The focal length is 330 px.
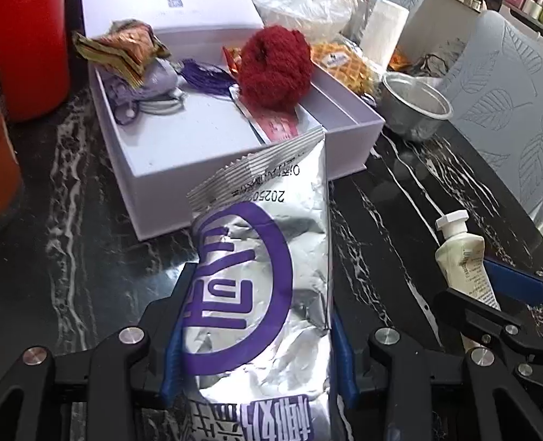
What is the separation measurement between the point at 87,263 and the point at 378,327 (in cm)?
18.3

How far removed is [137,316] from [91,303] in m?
0.03

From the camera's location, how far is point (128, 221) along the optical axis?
221 millimetres

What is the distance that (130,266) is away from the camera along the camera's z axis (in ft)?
0.66

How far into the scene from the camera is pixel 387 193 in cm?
30.3

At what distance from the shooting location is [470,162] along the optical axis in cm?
39.0

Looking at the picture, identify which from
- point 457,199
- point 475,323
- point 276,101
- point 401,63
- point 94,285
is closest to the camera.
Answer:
point 475,323

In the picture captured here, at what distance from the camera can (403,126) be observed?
355 mm

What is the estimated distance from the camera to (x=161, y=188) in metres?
0.19

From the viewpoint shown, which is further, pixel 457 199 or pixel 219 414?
pixel 457 199

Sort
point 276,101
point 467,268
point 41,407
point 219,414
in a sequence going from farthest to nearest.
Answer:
1. point 276,101
2. point 467,268
3. point 219,414
4. point 41,407

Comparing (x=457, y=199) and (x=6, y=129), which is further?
(x=457, y=199)

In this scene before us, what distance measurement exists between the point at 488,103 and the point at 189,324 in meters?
0.75

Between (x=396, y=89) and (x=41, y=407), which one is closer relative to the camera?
(x=41, y=407)

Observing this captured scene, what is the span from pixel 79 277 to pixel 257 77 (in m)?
0.24

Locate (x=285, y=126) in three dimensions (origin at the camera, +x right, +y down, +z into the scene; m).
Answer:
(0.014, -0.090, 0.307)

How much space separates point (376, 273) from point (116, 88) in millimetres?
273

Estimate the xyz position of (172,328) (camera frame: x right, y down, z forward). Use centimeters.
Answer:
(-2.6, 3.0, 8.4)

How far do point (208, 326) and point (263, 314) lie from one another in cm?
1.5

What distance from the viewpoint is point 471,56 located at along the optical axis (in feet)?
1.95

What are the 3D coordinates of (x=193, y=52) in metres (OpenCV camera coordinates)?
(-0.092, -0.199, 0.349)

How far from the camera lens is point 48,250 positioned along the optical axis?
0.19 meters

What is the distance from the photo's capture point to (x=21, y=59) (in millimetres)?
205
